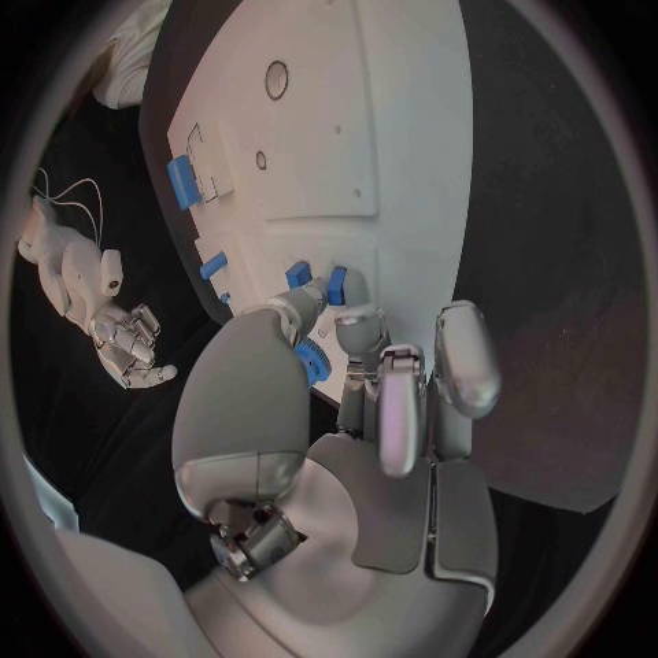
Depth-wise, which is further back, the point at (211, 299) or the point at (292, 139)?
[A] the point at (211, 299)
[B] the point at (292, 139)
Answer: A
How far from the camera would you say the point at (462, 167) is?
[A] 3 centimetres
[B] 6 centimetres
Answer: B
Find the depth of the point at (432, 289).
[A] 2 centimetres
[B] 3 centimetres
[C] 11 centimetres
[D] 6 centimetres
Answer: C
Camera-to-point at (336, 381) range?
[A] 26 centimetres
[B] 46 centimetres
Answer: A
